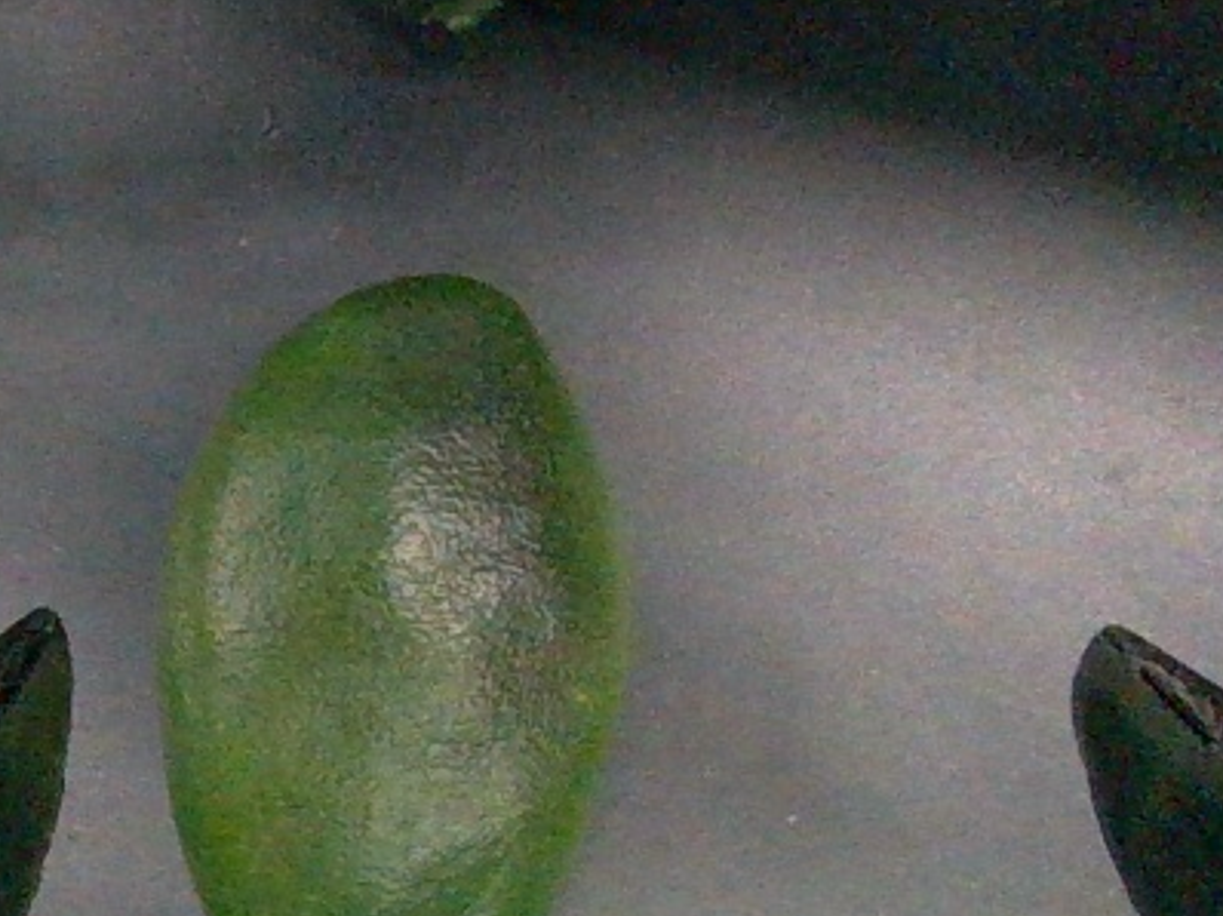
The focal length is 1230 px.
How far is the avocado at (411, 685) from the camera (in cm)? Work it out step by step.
Actual size ≈ 5.2 cm
Endpoints: (158, 685), (622, 685)
Apparent size = 622 - 158 = 464 px
Depth = focal length × actual size / apparent size = 1230 × 5.2 / 464 = 13.8 cm
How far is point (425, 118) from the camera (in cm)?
18.9
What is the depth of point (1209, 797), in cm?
8.3
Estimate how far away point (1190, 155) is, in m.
0.175
